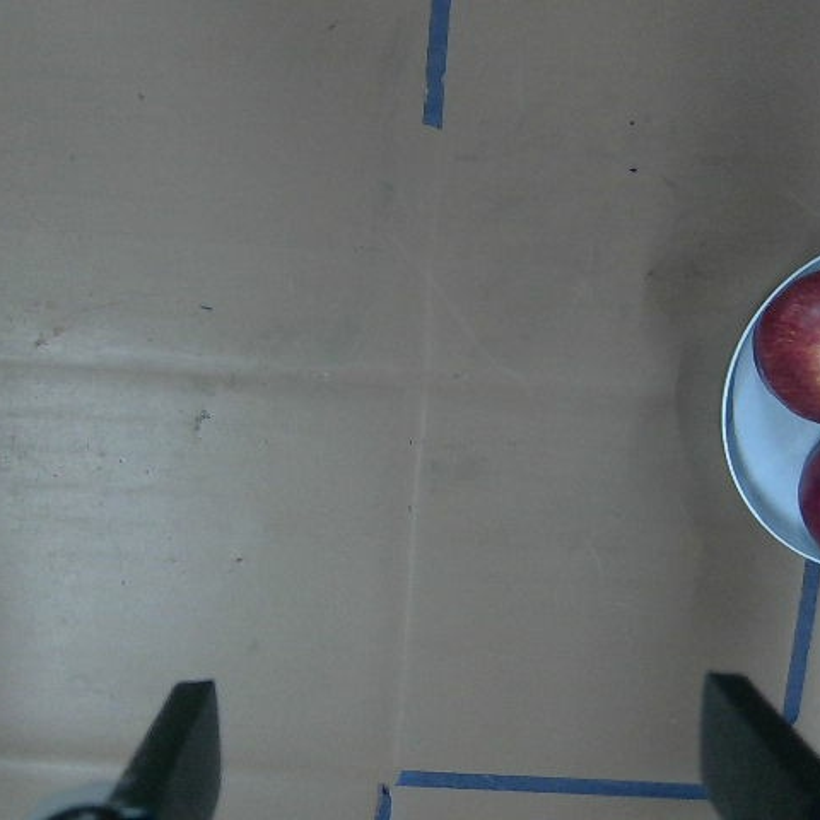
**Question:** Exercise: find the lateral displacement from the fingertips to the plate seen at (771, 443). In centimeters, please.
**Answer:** 19.6 centimeters right.

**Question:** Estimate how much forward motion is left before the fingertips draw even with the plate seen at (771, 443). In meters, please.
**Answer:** 0.283 meters.

